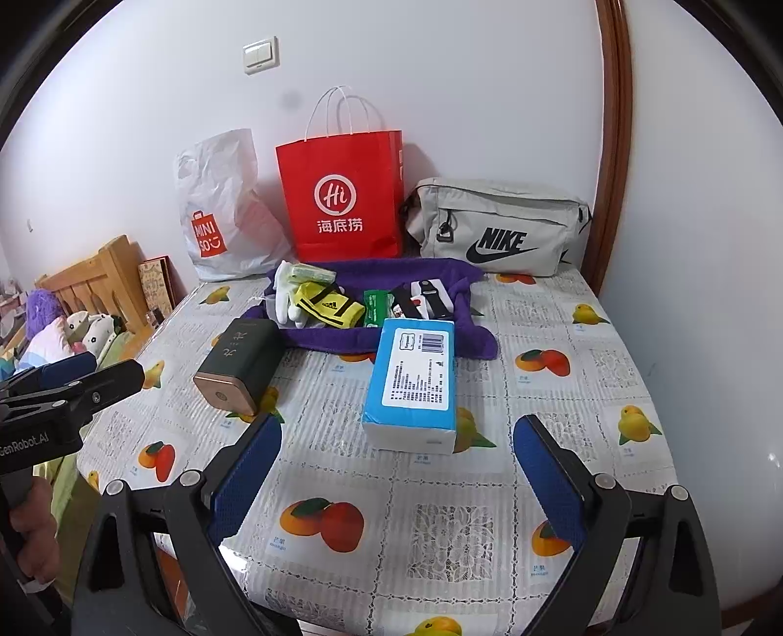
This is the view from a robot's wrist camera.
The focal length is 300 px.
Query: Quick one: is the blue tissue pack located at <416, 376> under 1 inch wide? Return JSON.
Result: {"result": false}
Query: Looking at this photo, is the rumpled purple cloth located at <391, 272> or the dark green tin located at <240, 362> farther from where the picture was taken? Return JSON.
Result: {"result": "rumpled purple cloth"}
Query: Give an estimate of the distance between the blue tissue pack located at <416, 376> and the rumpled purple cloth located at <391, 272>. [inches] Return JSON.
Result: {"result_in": 11.8}
